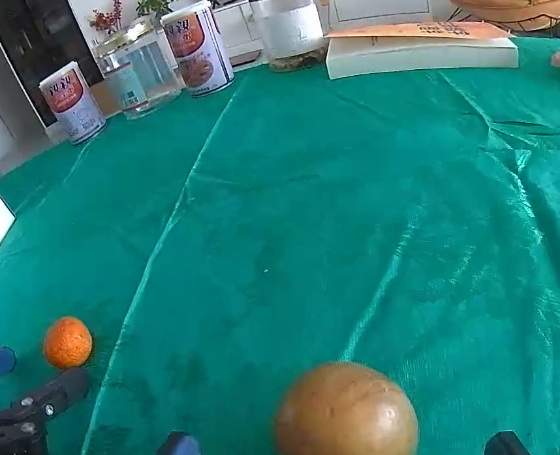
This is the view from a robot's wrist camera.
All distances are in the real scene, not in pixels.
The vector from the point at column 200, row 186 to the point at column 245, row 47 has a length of 2640mm.
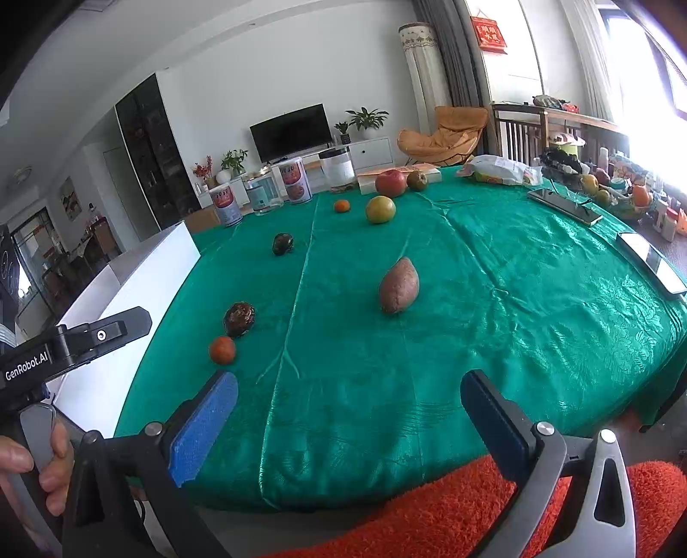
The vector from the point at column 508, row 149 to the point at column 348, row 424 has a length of 2537mm.
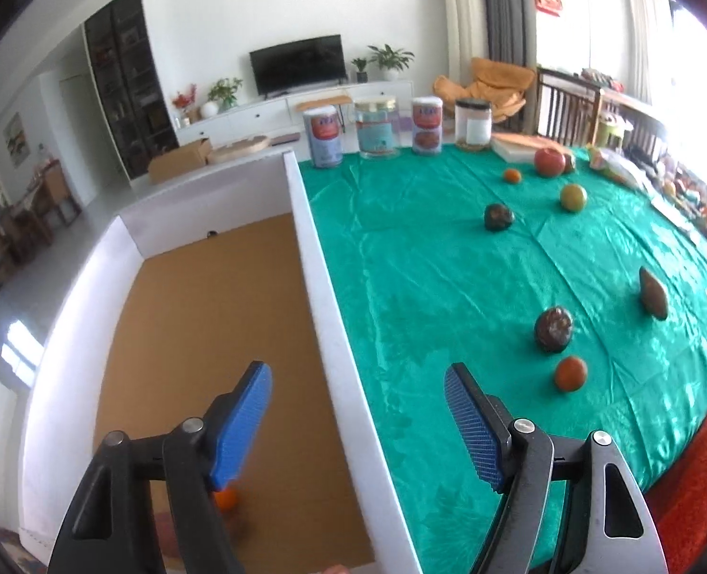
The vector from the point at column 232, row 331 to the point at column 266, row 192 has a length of 206mm.
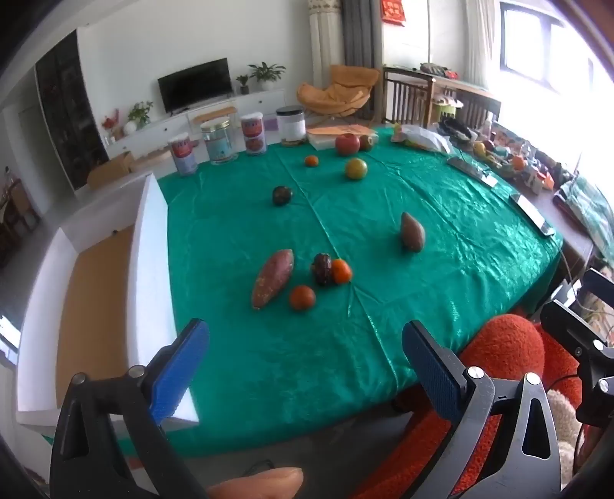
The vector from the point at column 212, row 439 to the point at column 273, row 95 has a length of 3054mm.
